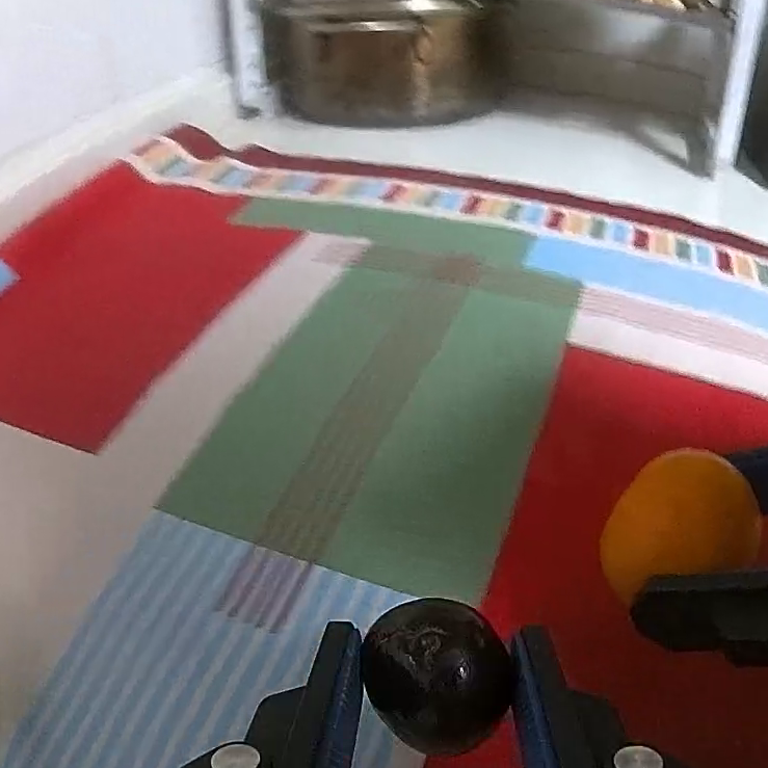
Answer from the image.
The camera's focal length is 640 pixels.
farther from lens, the dark round fruit at x=433, y=663 or the stray orange fruit at x=688, y=512:
the stray orange fruit
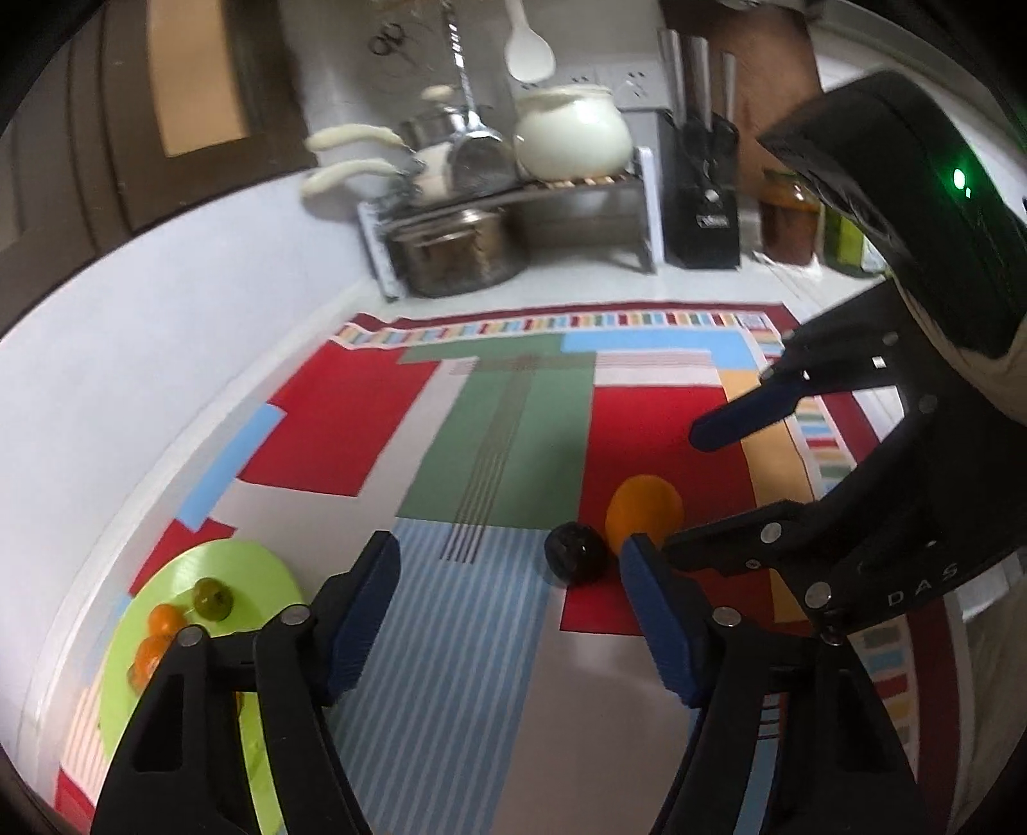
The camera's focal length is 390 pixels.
farther from lens, the stray orange fruit at x=647, y=503 or the white pot at x=572, y=131:
the white pot
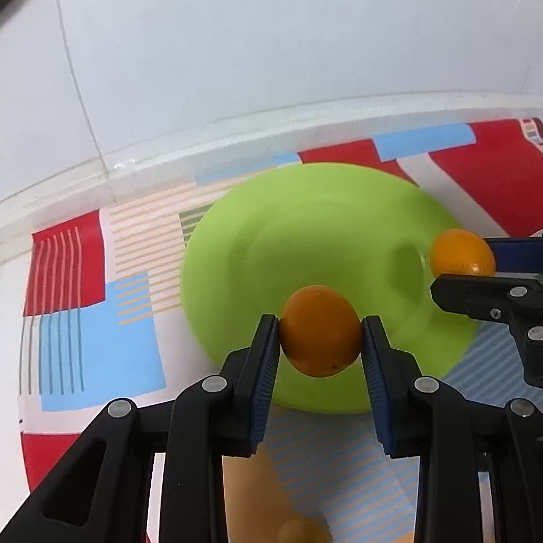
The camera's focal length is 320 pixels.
farther from lens, the orange at x=319, y=323 or the green plate at x=356, y=230:
the green plate
